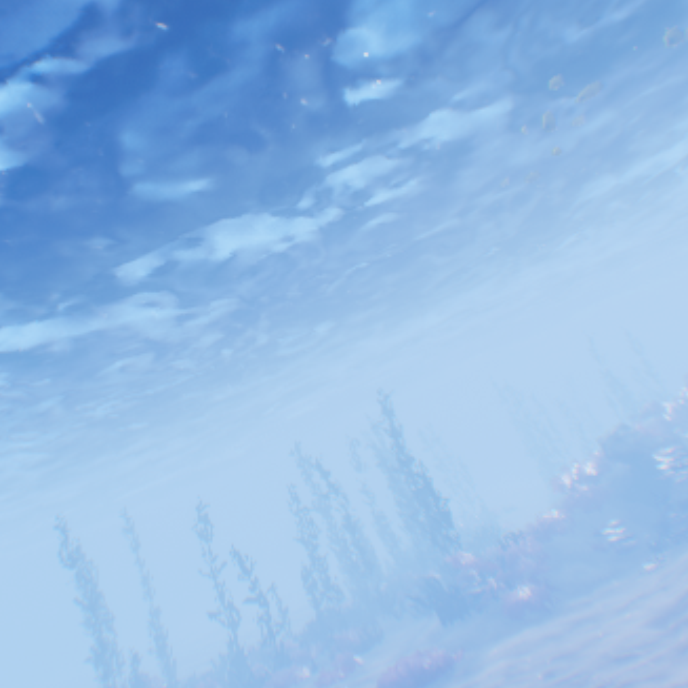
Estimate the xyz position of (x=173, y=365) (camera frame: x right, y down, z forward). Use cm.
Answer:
(-757, 78, 2915)

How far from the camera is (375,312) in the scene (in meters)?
36.3

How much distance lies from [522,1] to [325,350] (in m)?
28.4

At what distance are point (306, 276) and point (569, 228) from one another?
57.4ft

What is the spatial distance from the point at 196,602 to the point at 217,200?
71.6m

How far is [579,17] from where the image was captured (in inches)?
599

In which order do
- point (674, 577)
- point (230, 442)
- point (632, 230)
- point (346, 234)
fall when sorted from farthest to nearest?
point (230, 442), point (632, 230), point (346, 234), point (674, 577)

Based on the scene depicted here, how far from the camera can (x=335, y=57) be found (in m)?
12.4

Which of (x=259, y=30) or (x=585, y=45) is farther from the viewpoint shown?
(x=585, y=45)

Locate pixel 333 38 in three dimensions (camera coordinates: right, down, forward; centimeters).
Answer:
(-20, -565, 1179)

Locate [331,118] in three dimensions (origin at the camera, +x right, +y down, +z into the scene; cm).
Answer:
(-31, -509, 1459)

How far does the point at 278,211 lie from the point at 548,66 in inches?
304

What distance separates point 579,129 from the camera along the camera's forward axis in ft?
73.6

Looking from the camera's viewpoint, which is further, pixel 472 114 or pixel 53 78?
pixel 472 114

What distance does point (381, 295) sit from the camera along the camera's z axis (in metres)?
33.2

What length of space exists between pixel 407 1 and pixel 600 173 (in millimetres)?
19385

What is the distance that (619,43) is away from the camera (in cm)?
1743

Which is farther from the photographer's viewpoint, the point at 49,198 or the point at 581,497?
the point at 581,497

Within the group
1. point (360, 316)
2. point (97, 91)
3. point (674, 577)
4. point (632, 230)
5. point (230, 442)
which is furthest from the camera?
point (230, 442)

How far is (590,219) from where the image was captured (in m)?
36.6

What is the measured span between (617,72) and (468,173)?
4.98m

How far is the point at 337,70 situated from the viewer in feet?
42.2

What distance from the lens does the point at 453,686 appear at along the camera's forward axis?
64.5 ft
